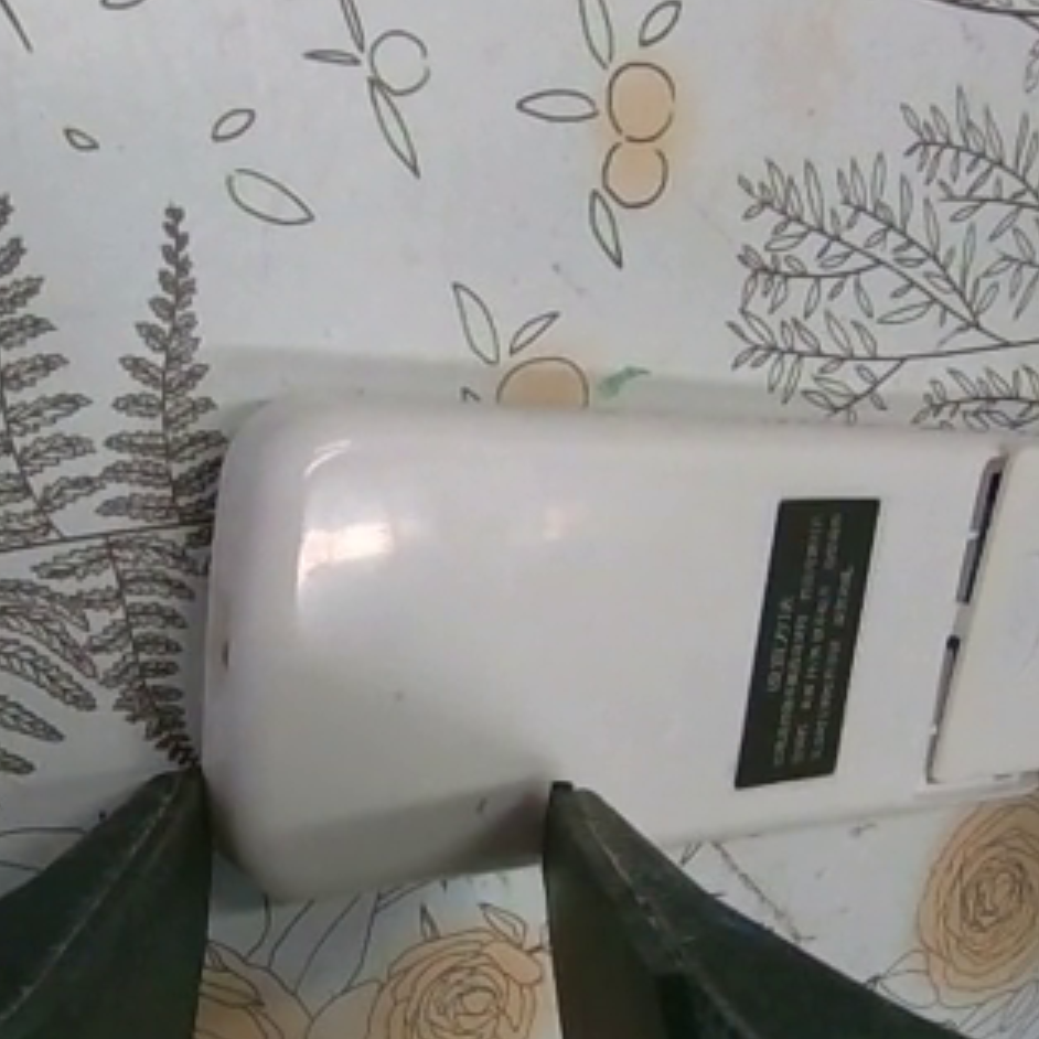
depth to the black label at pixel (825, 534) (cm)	16
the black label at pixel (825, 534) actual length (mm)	36
